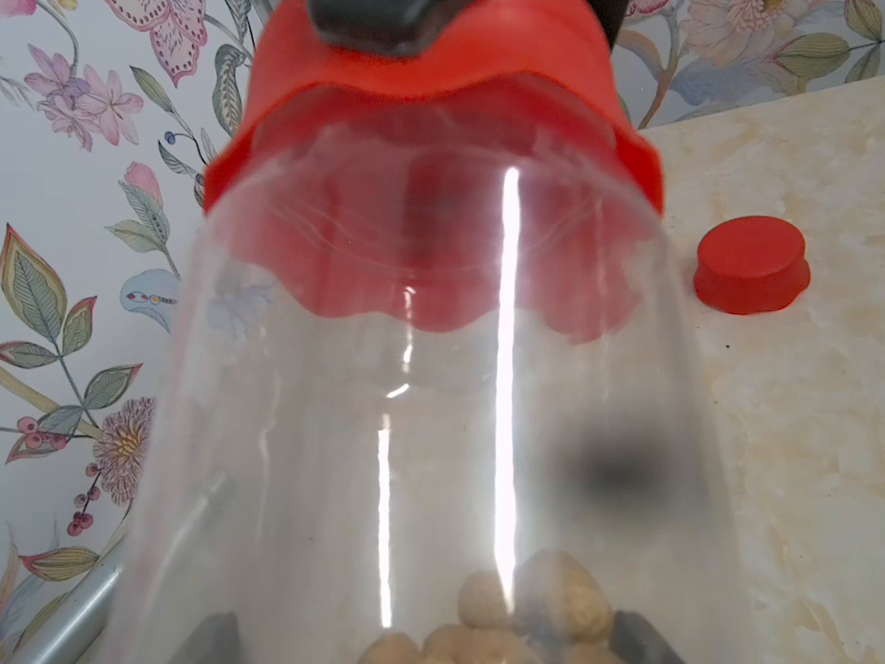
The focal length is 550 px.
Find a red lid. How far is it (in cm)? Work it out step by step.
Position in the image: (752, 274)
Edge pixels: (744, 217), (756, 312)
Apparent size = √((756 − 744)² + (312 − 217)²) = 96 px
True size ≈ 7.0 cm
Distance from the camera = focal length × true size / apparent size = 550 × 7.0 / 96 = 40.1 cm
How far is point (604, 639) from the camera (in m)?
0.044
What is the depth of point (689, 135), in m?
0.559
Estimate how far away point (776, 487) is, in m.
0.300
